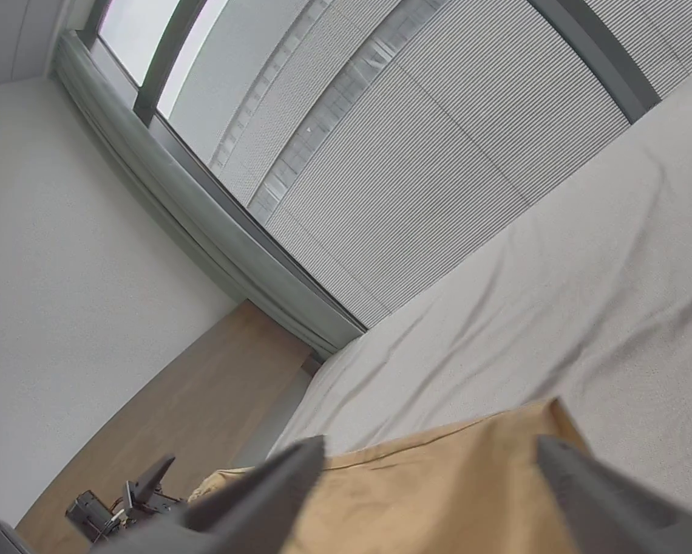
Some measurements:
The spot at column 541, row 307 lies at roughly 40.9 cm from the camera.
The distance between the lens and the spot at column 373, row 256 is 130.7 cm.
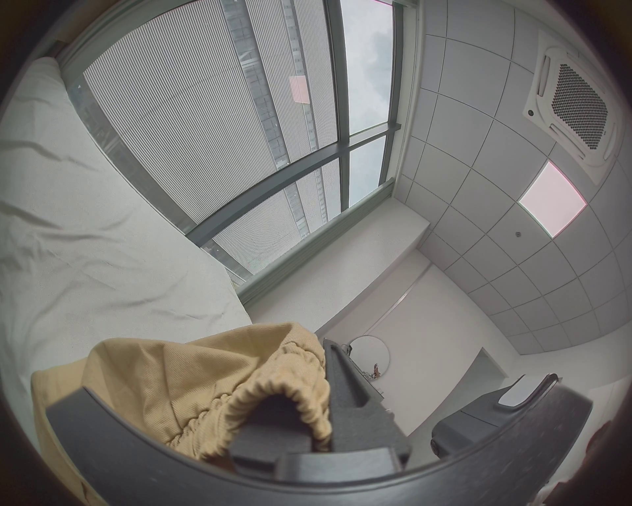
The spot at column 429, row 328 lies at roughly 229.3 cm from the camera.
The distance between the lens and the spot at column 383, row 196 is 250.2 cm.
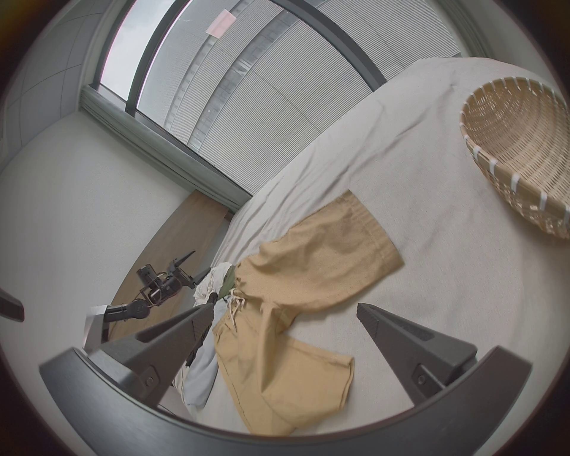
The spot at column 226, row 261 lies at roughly 80.0 cm from the camera.
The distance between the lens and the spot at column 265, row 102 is 92.3 cm.
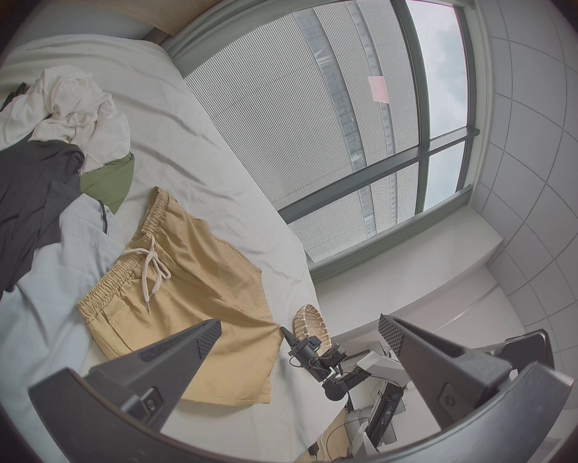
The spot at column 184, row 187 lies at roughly 44.0 cm from the camera.
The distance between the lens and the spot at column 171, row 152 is 43.2 cm.
